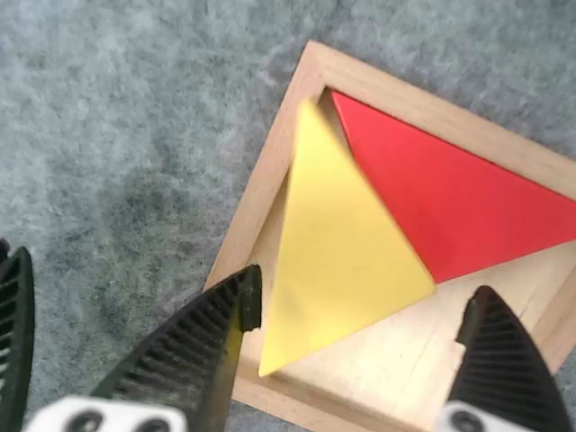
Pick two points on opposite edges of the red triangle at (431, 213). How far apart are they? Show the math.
Physical size: about 3.4 cm
Edge pixels: (415, 249), (461, 149)
Apparent size = sqrt((461 - 415)^2 + (249 - 149)^2) = 110 px
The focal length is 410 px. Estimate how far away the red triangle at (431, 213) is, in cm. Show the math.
Distance from the camera = focal length * physical size / apparent size = 410 * 3.4 / 110 = 12.7 cm
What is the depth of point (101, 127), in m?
0.14
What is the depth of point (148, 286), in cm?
15.6
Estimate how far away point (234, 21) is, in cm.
13.0
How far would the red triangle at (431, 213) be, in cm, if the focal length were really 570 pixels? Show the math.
Distance from the camera = focal length * physical size / apparent size = 570 * 3.4 / 110 = 17.6 cm
